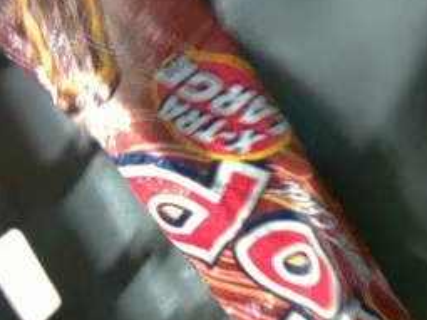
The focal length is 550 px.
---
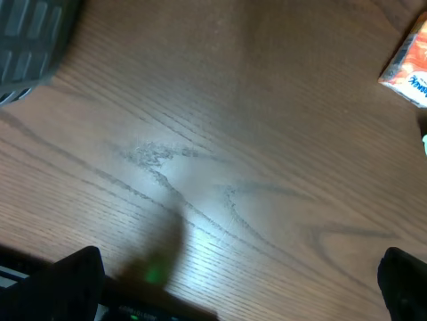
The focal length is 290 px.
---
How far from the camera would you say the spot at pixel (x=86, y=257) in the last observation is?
about 9.1 cm

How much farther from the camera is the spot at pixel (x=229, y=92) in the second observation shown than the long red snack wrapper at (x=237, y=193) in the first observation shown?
16.3 cm

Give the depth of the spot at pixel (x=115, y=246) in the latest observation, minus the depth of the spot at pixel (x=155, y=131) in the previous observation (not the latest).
22.2 cm

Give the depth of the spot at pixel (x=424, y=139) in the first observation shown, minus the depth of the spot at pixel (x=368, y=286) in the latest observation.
-21.5 cm

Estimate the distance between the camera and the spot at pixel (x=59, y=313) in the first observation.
about 15.9 cm

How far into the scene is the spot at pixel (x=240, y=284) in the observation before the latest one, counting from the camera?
about 13.2 cm

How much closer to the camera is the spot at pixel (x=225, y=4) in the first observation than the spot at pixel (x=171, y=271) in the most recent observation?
22.0 cm

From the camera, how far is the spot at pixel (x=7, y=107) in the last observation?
about 30.6 cm

